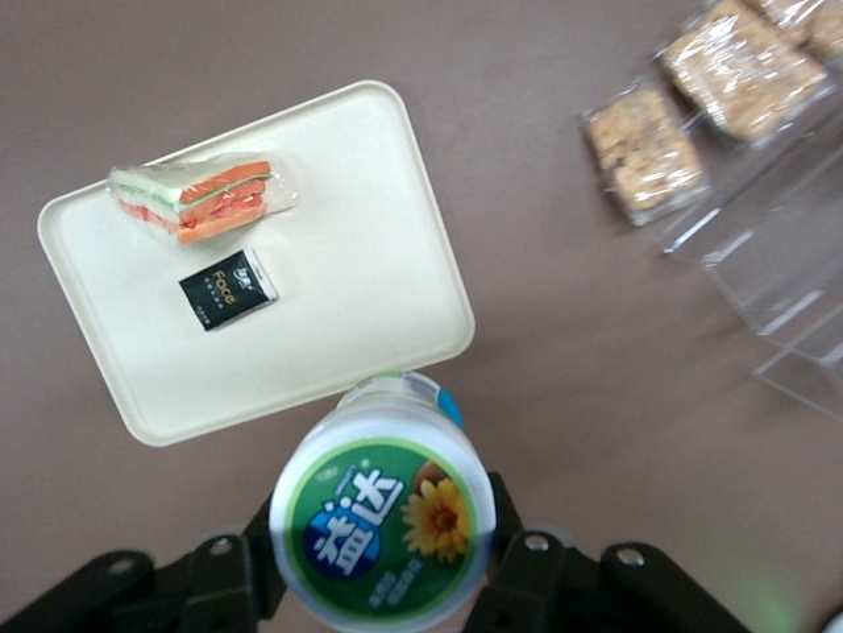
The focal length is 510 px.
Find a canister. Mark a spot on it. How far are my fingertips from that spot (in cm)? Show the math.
Where the fingertips would meet: pixel (395, 492), depth ~ 15.5 cm
Canister: pixel (383, 530), depth ~ 12.0 cm
Ahead = object depth - fingertip depth = 12.0 - 15.5 = -3.5 cm
Right of the fingertips ~ -0.1 cm
Down from the fingertips ~ -0.3 cm
Total distance = sqrt(ahead**2 + right**2 + down**2) = sqrt((-3.5)**2 + (-0.1)**2 + (-0.3)**2) = 3.5 cm
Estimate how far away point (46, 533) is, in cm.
56.5
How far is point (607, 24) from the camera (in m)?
0.438
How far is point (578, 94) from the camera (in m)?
0.451
